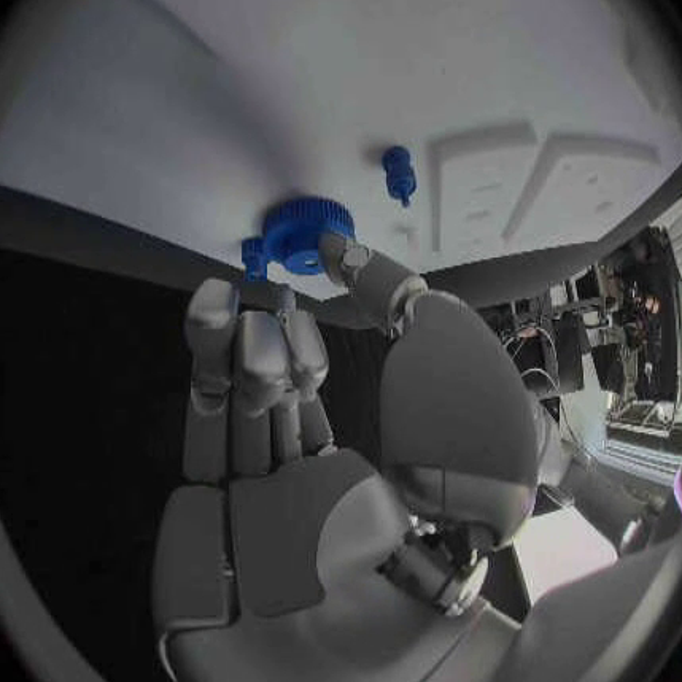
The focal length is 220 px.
Estimate depth: the spot at pixel (x=379, y=193). Reply in plain English. -> From the lens, the spot at pixel (x=379, y=193) is about 109 mm away.
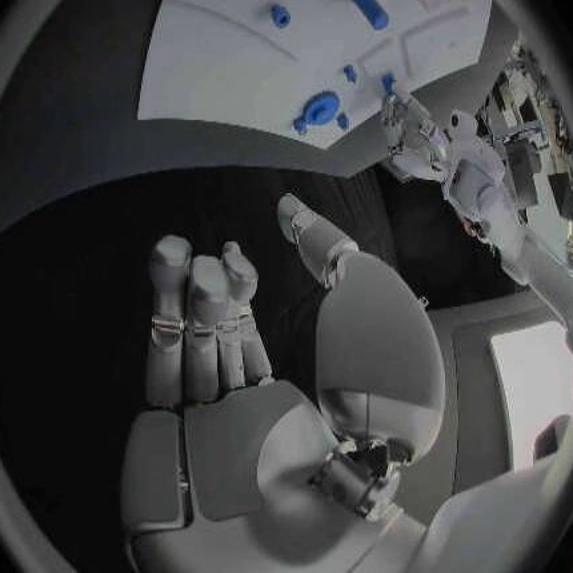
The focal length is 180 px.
Estimate depth: the spot at pixel (x=287, y=120). Reply in plain English. -> From the lens, the spot at pixel (x=287, y=120) is about 240 mm away.
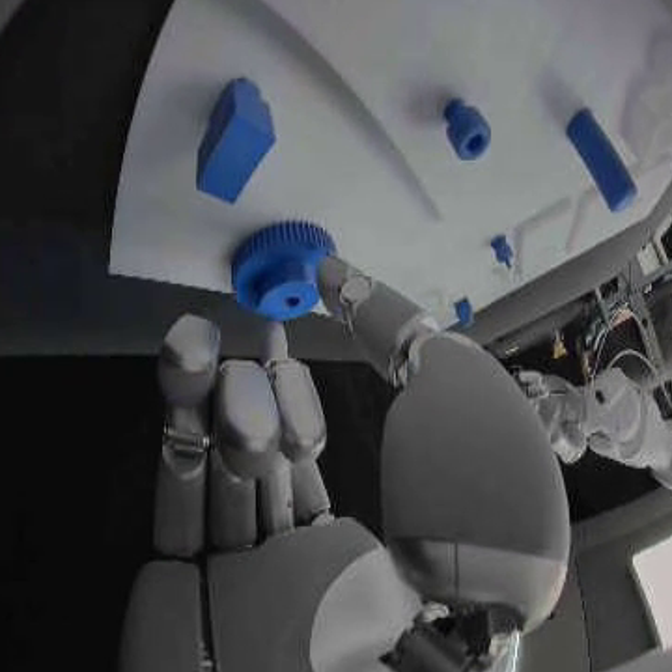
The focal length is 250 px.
Estimate depth: the block at pixel (x=236, y=139). Reply in plain English. -> From the lens, the block at pixel (x=236, y=139) is about 52 mm away.
